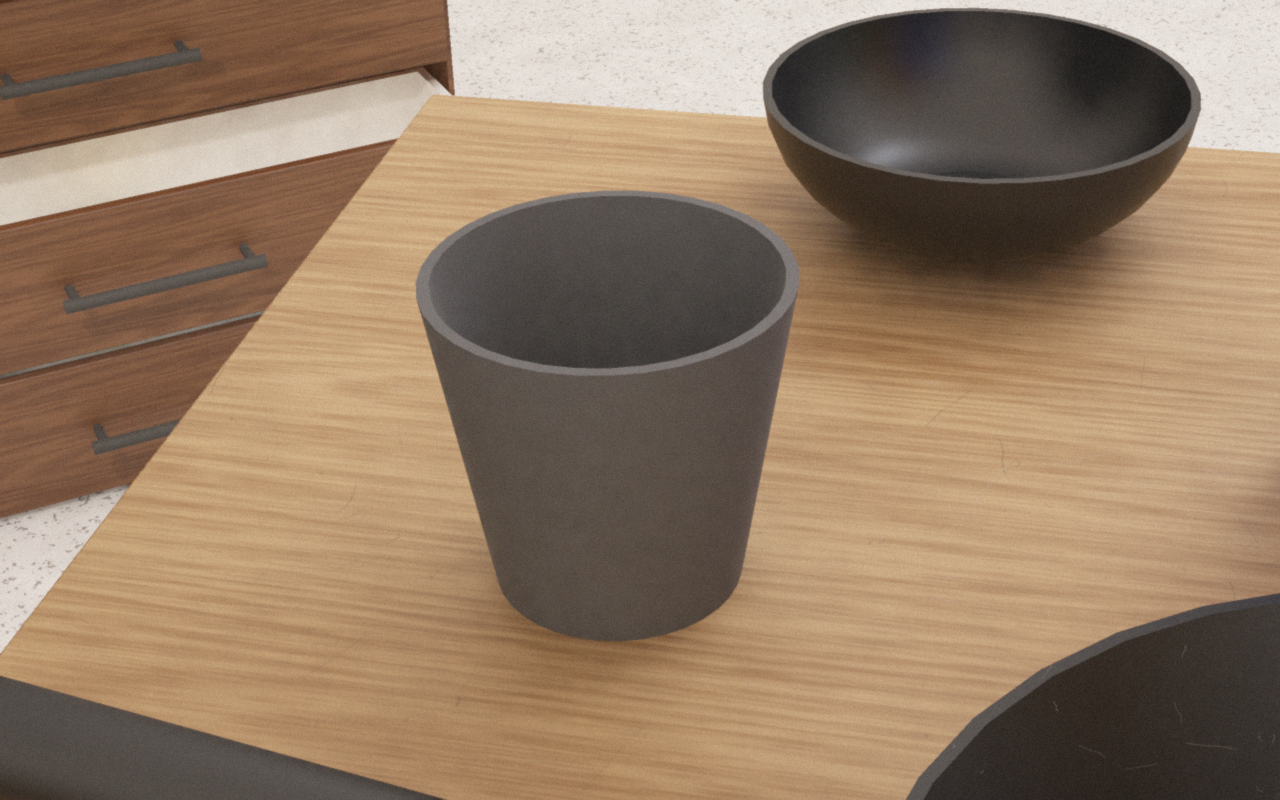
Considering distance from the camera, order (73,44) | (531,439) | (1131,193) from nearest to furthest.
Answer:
1. (531,439)
2. (1131,193)
3. (73,44)

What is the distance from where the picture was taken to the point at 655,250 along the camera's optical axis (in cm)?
51.6

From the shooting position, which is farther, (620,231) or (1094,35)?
(1094,35)

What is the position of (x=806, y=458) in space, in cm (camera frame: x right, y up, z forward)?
(4.6, -1.6, 56.0)

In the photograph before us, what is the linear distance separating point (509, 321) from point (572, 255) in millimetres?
23

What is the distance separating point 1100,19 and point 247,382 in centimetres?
212.3

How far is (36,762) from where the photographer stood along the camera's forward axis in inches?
14.31

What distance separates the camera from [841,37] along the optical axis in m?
0.699

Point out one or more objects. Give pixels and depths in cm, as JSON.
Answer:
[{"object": "cup", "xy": [612, 450], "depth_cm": 45.3}]

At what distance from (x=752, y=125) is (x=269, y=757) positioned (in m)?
0.425

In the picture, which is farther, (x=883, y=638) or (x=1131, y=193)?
(x=1131, y=193)

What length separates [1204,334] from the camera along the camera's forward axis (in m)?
0.610

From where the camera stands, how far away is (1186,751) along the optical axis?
1.389 ft

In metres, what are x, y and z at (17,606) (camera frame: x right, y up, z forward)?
(-0.486, -0.161, 1.597)

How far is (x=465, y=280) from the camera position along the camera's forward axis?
0.499 m

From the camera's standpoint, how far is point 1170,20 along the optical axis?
2545mm

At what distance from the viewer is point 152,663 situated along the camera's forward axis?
19.40 inches

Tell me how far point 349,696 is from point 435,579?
4.8 cm
